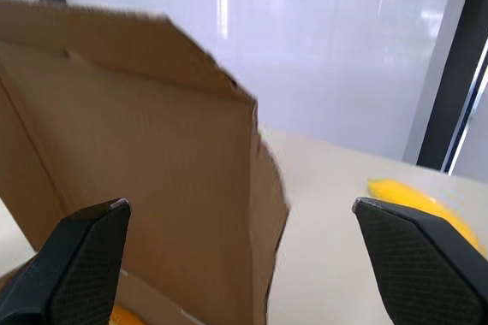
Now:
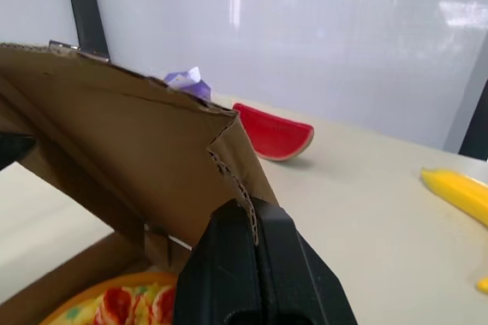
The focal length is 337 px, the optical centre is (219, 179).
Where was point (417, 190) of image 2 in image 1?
hidden
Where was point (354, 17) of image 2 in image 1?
[311, 27]
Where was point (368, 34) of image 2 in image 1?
[325, 44]
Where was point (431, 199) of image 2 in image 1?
hidden
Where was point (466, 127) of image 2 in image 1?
[422, 136]
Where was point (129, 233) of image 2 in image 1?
hidden
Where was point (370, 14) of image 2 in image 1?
[325, 25]
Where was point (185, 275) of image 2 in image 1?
on the gripper
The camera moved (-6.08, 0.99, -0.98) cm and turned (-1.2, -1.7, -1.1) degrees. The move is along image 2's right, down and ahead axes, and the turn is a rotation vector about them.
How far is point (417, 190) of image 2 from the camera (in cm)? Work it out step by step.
Match in image 1: hidden, so can't triangulate
Depth: about 42.5 cm
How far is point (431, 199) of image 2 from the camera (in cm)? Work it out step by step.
Match in image 1: hidden, so can't triangulate
Depth: about 40.9 cm
